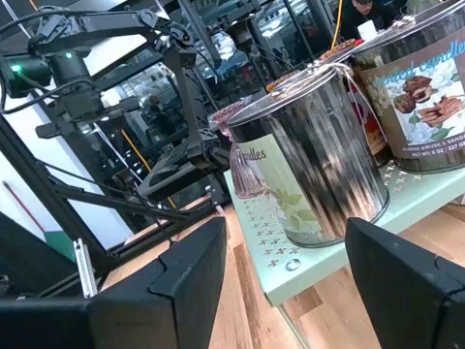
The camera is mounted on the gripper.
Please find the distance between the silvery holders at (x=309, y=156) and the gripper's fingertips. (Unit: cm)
About 7.4 centimetres.
